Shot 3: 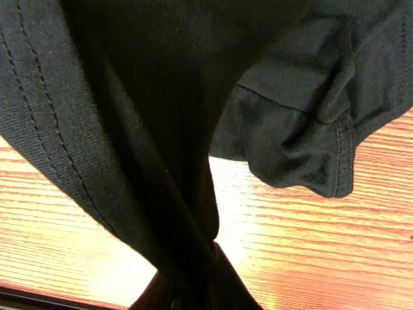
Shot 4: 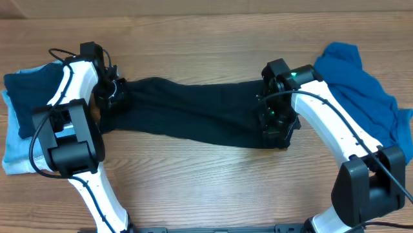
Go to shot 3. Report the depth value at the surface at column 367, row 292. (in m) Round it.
0.25 m
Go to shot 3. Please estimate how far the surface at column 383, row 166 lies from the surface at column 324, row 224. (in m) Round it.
0.06 m
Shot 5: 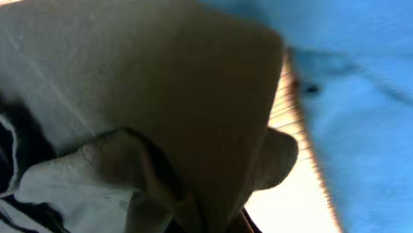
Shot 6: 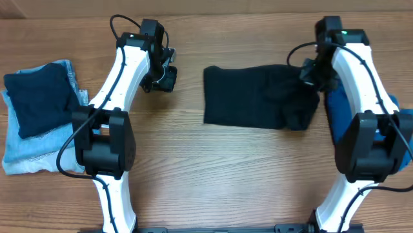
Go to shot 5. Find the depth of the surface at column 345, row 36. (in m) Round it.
0.11 m
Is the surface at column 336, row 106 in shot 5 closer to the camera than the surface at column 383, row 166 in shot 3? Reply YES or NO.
YES
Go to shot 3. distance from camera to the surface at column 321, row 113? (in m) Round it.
0.14 m
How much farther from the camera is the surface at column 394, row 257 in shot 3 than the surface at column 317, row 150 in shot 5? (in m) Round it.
0.06 m
